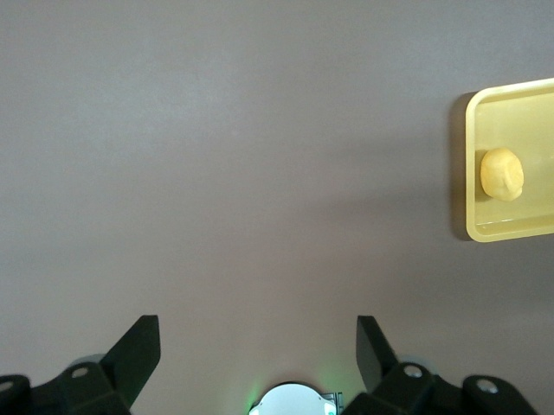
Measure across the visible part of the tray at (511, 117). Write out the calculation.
Real size: about 26.0 cm
Opposite edges: (509, 85), (509, 238)
Size in pixels = 238 - 85 = 153 px
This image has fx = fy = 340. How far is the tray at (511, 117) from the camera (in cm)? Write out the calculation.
Distance from the camera = focal length * real size / size in pixels = 340 * 26.0 / 153 = 57.8 cm
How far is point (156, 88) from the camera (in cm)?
55.6
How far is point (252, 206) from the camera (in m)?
0.604
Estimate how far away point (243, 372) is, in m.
0.693
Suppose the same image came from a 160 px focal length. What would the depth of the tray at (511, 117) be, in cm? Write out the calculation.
Distance from the camera = focal length * real size / size in pixels = 160 * 26.0 / 153 = 27.2 cm
